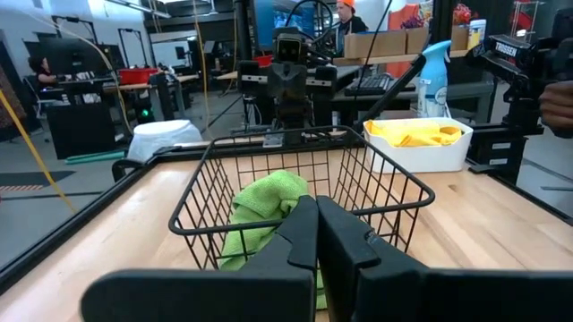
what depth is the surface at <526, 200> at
I'd say 44.5cm.
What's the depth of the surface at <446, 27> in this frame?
Estimated at 75.4cm.
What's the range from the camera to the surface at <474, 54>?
I'd say 74.2cm.
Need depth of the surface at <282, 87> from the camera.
Its depth is about 50.3cm.
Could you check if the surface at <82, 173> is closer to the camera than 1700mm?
No.
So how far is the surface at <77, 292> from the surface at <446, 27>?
About 93.2cm, straight-line.
